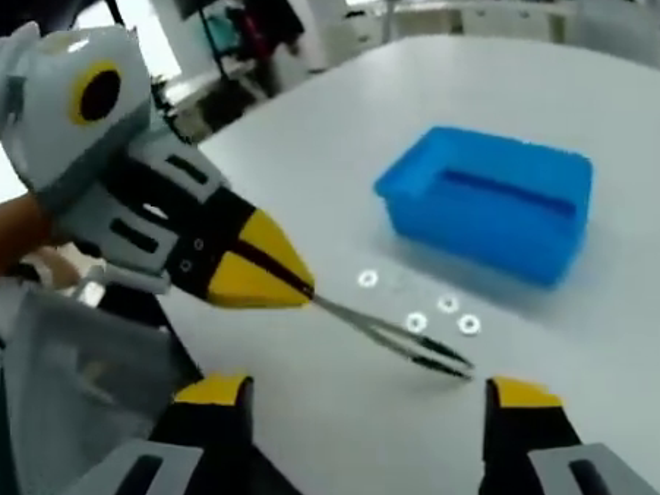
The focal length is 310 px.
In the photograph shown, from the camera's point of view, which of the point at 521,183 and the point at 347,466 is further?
the point at 521,183

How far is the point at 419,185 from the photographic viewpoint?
293mm

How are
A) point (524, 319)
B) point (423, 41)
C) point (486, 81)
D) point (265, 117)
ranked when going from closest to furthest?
point (524, 319) < point (486, 81) < point (265, 117) < point (423, 41)

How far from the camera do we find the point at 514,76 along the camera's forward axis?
18.73 inches

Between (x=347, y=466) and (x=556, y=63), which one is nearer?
(x=347, y=466)

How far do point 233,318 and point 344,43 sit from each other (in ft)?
11.453

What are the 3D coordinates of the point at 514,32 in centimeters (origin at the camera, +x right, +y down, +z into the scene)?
(136.0, -163.2, 162.8)

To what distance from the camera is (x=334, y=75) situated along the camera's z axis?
0.775m

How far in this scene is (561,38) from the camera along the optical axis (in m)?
1.570

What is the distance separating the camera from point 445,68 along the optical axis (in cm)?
59.4

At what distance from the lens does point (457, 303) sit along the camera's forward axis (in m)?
0.216

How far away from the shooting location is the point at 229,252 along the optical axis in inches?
5.42

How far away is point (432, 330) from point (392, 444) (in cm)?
8.7

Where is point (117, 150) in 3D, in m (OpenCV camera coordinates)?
(-0.108, -0.046, 0.123)

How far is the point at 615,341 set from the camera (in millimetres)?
142

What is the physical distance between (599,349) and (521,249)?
0.317 ft

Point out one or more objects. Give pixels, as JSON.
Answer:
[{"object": "tweezers", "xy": [390, 334]}]

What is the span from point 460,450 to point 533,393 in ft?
0.344
